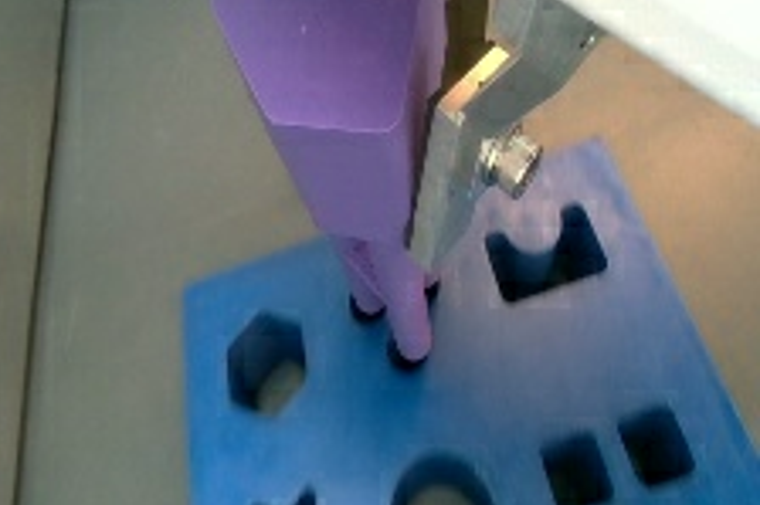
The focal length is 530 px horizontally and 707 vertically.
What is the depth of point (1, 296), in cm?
34.8
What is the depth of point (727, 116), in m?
0.319
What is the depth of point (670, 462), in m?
0.224
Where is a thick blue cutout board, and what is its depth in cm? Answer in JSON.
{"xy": [619, 476], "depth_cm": 21.1}
